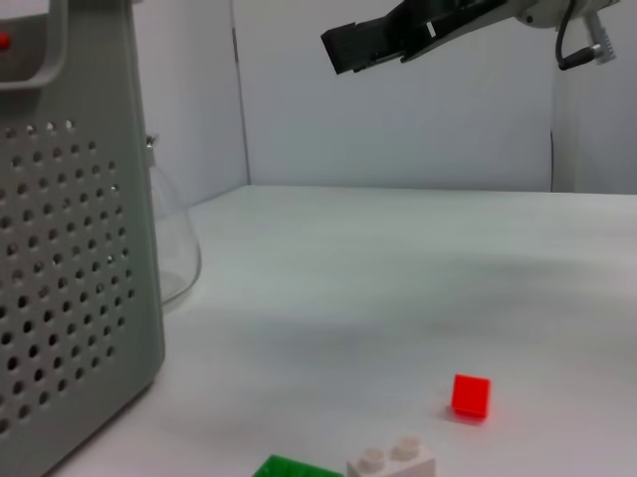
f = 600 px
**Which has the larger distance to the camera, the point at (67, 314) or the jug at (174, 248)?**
The jug at (174, 248) is further.

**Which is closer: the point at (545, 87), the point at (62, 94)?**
The point at (62, 94).

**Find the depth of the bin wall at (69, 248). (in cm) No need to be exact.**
Roughly 25 cm.

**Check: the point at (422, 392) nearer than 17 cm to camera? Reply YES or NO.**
NO

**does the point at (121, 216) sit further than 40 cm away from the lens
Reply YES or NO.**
NO

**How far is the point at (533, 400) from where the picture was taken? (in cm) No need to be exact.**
About 29 cm from the camera.

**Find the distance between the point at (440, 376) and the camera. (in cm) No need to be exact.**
Roughly 32 cm.

